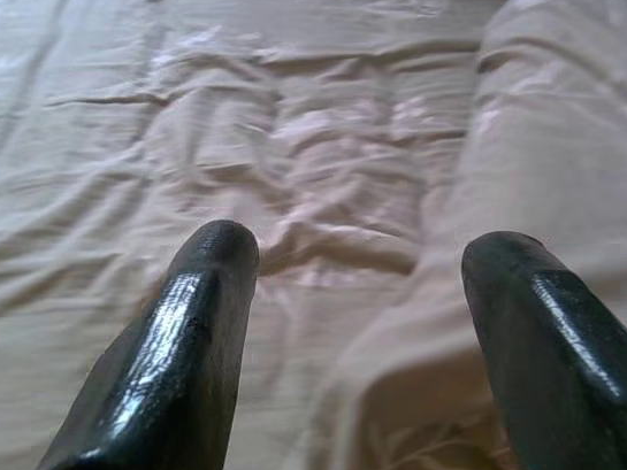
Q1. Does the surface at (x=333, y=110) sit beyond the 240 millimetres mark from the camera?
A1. yes

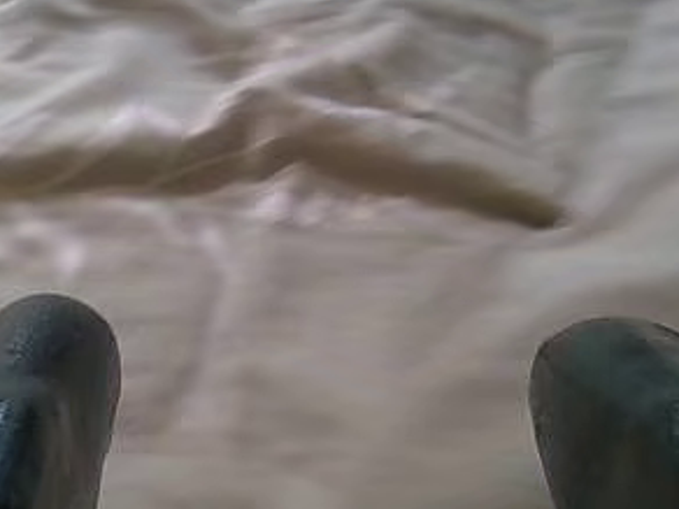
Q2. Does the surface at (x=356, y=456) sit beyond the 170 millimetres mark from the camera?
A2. yes

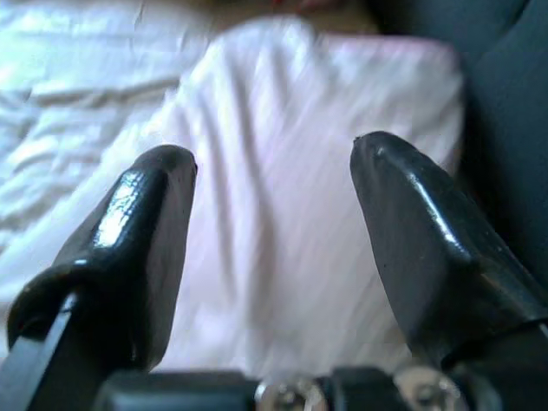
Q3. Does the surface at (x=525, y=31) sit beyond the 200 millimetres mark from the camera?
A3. yes

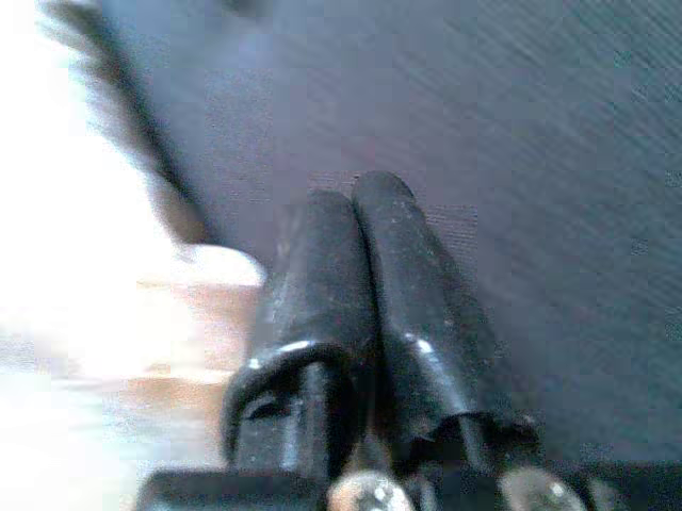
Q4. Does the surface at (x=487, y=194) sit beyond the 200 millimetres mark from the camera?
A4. no

